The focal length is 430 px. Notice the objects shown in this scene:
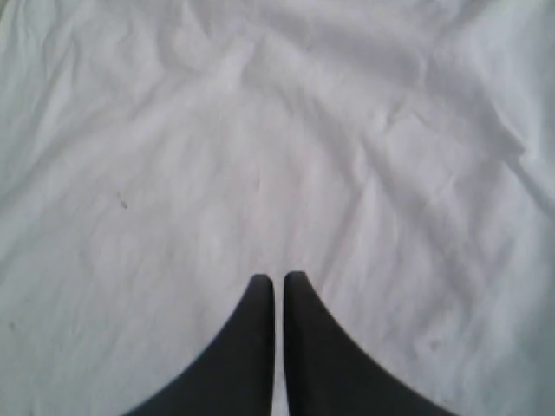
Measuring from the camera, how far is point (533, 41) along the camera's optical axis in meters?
0.220

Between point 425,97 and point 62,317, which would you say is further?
point 62,317

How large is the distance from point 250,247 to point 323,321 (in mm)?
162

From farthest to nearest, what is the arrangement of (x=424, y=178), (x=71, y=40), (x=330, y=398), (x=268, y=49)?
(x=71, y=40), (x=268, y=49), (x=424, y=178), (x=330, y=398)

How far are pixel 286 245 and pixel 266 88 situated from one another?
0.334 feet

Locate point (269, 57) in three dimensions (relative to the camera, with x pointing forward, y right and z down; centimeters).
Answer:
(27.8, -0.5, -8.6)

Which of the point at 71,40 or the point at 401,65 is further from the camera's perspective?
the point at 71,40

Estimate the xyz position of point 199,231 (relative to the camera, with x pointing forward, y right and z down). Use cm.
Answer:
(26.4, -4.8, 2.6)

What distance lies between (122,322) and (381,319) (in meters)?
0.158

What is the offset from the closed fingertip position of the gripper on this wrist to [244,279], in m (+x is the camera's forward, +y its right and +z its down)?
(0.126, -0.020, 0.018)

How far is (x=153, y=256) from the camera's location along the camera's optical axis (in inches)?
10.69

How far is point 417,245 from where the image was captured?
0.217m

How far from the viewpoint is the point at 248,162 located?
26.4 cm

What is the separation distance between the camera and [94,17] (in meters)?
0.342

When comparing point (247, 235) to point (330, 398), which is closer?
point (330, 398)

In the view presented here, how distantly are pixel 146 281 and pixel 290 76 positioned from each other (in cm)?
15.7

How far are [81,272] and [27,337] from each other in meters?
0.058

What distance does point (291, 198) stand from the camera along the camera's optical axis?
0.248 m

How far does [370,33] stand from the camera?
0.256 m

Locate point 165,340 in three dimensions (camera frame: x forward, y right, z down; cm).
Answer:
(25.4, -6.6, 8.9)

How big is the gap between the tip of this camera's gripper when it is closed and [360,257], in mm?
114

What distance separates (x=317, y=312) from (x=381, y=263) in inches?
5.36

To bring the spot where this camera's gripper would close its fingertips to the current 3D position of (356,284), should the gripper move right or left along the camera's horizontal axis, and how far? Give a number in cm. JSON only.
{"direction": "right", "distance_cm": 4.0}

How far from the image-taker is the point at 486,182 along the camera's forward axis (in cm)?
21.3

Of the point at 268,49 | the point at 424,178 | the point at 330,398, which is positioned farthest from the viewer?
the point at 268,49

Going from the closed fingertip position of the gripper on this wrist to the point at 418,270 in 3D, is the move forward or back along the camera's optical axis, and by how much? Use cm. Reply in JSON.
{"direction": "forward", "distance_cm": 9.4}

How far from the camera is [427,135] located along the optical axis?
22.9cm
